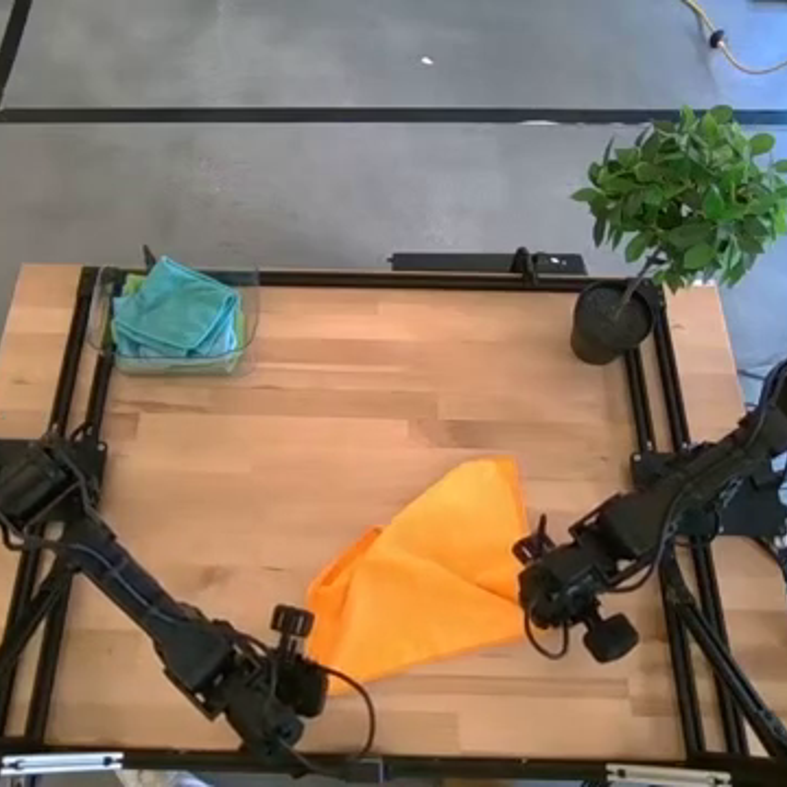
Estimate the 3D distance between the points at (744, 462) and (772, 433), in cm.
3.9
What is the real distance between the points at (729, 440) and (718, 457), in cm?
2.1
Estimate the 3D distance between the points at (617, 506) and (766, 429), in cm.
17.3
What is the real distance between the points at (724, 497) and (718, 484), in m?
0.230
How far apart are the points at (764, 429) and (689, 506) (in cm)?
11.0
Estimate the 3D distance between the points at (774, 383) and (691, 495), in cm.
13.9
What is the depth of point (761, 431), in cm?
67.8
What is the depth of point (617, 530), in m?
0.778
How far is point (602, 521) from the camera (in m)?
0.789
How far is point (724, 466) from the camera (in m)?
0.706
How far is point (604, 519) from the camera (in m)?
0.786
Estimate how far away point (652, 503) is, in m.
0.757
